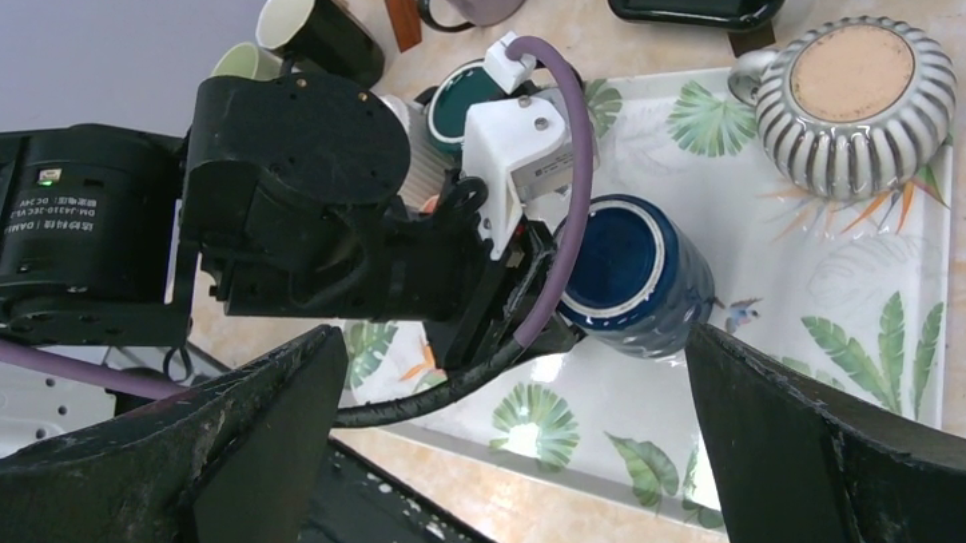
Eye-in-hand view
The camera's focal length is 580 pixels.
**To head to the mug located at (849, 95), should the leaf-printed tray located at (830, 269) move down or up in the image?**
up

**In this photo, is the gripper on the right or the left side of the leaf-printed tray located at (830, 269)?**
left

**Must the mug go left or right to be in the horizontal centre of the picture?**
left

